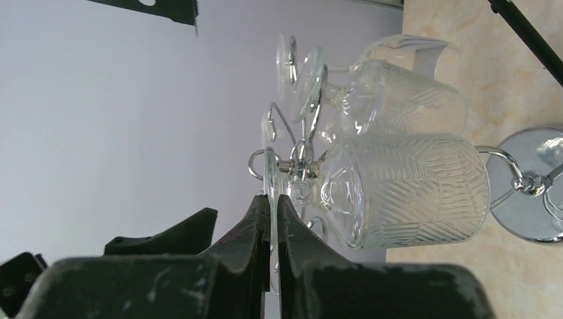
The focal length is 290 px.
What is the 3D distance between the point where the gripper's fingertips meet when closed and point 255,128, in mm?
544

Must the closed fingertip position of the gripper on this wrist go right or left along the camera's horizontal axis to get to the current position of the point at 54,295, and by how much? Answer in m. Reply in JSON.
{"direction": "left", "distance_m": 0.021}

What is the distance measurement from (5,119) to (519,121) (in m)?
0.92

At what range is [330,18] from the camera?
711mm

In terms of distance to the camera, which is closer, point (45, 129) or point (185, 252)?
point (185, 252)

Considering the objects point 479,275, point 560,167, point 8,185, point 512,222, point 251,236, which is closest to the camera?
point 251,236

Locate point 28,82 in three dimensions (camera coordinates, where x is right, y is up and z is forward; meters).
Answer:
(-0.526, 0.163, 0.589)

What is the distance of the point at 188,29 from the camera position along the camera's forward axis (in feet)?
2.13

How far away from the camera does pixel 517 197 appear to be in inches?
14.53

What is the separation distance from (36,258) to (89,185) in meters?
0.41

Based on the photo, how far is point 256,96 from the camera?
68.0 centimetres

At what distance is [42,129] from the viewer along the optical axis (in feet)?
1.95

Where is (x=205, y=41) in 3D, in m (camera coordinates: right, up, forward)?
(-0.175, 0.275, 0.655)

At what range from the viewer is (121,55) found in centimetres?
62.2

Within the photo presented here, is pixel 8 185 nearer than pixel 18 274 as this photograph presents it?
No

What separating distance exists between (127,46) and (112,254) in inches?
20.40

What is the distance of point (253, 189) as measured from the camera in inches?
26.85

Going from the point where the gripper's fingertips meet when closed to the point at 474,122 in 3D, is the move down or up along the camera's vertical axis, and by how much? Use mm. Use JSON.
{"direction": "up", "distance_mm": 84}

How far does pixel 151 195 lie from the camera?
63.6 centimetres

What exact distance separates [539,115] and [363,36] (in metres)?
0.46

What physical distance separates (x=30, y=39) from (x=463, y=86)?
2.785 ft

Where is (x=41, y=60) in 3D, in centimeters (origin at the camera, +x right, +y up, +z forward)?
(-50.3, 21.2, 59.3)

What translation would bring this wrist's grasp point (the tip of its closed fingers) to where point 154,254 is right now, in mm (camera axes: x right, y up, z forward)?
(-118, -68, 124)

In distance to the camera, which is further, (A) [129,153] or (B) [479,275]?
(A) [129,153]

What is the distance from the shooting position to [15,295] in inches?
8.88

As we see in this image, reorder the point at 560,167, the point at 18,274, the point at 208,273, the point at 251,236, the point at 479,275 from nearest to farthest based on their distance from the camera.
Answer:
the point at 208,273 < the point at 251,236 < the point at 18,274 < the point at 560,167 < the point at 479,275

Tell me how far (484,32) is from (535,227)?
0.31 m
